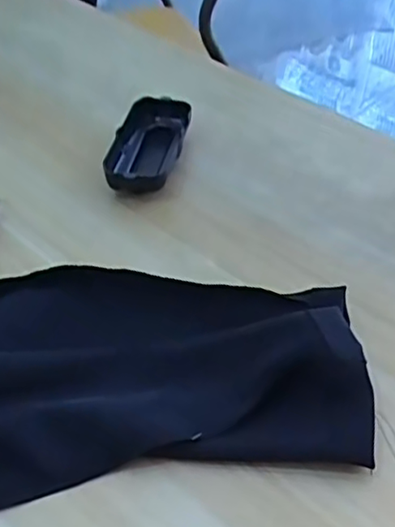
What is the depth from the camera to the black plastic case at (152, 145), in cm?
50.8
